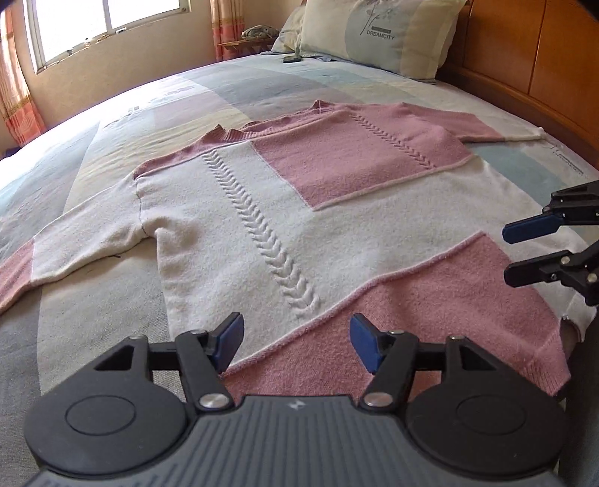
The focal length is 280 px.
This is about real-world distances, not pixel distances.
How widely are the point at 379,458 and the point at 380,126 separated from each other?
0.459 m

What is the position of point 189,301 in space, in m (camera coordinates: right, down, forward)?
(-0.084, 0.038, 0.206)

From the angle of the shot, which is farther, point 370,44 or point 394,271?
point 370,44

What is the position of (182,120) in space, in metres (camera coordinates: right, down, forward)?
(-0.239, -0.278, 0.502)

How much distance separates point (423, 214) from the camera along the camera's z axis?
0.258 m

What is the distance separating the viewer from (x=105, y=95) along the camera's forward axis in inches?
63.97

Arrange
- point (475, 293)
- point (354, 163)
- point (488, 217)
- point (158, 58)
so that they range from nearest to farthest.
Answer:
point (475, 293)
point (488, 217)
point (354, 163)
point (158, 58)

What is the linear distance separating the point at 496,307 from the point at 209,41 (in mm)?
2586

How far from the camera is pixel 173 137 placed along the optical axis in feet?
1.437

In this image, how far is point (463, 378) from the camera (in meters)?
0.061

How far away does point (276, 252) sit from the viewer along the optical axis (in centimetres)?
23.2

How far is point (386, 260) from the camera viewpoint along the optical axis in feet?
0.729

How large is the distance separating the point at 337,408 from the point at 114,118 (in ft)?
2.932

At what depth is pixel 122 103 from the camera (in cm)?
78.4

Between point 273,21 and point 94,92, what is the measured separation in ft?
5.368

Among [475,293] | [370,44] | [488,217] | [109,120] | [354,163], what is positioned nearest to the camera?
[475,293]

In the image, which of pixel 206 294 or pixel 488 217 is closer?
pixel 206 294

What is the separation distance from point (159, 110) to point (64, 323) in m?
0.599

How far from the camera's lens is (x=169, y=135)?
1.469 feet

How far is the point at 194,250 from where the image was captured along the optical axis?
0.244 m

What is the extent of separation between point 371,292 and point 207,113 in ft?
1.651

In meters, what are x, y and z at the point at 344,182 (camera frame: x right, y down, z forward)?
(0.051, -0.076, 0.290)

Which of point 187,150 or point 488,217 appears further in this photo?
point 187,150
